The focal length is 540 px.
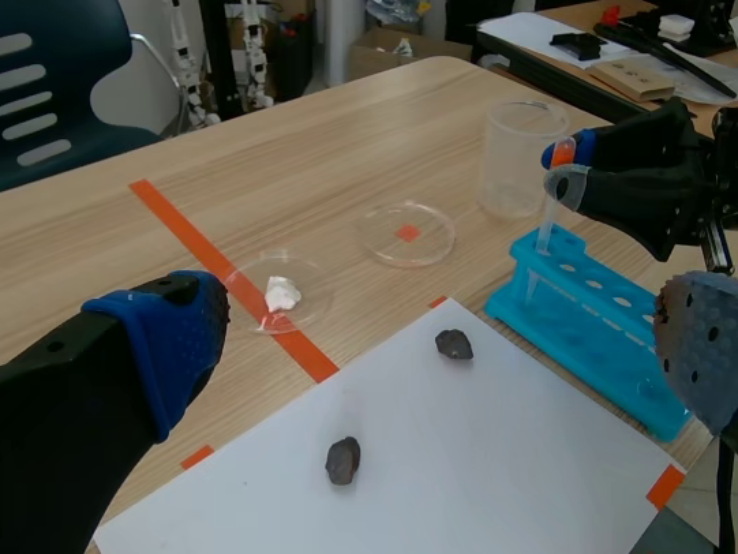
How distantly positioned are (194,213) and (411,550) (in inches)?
14.47

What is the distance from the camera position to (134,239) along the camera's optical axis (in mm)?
492

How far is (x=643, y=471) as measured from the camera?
0.330 metres

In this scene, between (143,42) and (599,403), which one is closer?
(599,403)

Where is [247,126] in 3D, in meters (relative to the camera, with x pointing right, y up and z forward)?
(-0.145, 0.181, 0.657)

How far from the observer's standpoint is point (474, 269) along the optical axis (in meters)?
0.473

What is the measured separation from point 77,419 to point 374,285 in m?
0.382

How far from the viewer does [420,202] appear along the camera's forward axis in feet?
1.798

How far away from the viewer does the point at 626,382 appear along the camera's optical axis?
1.173 ft

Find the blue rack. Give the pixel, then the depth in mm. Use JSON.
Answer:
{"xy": [594, 334], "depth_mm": 393}

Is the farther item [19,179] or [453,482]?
[19,179]

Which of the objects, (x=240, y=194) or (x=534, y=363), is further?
(x=240, y=194)

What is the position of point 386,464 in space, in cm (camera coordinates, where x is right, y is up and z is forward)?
(1.1, -11.8, 33.2)

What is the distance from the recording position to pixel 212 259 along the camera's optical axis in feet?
1.550

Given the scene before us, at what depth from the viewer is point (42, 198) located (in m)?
0.534

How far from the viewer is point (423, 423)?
1.163ft

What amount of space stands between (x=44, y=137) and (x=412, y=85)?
0.808m

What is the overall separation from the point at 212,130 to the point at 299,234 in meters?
0.227
